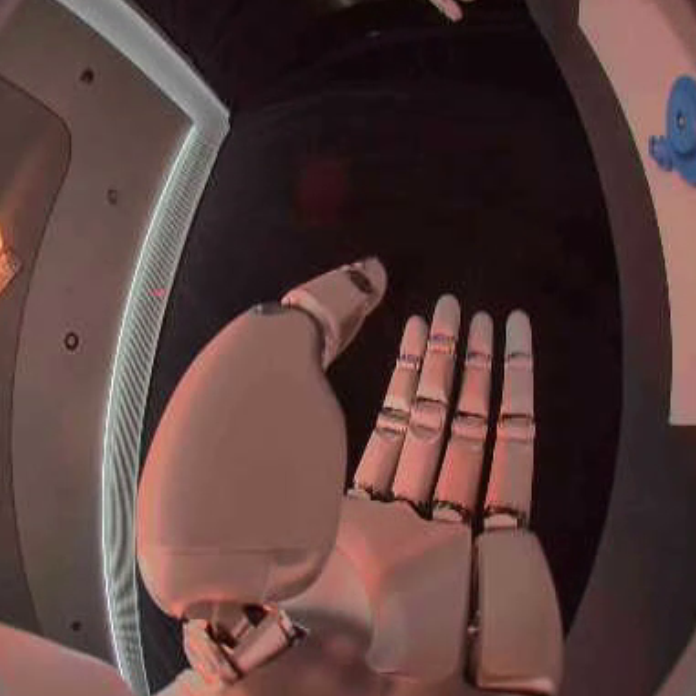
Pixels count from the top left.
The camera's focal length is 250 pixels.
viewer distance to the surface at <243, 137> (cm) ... 117.4
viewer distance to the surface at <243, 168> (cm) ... 108.2
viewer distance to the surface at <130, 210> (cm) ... 101.9
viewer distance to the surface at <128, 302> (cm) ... 112.1
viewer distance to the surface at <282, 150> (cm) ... 94.5
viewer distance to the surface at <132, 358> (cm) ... 112.5
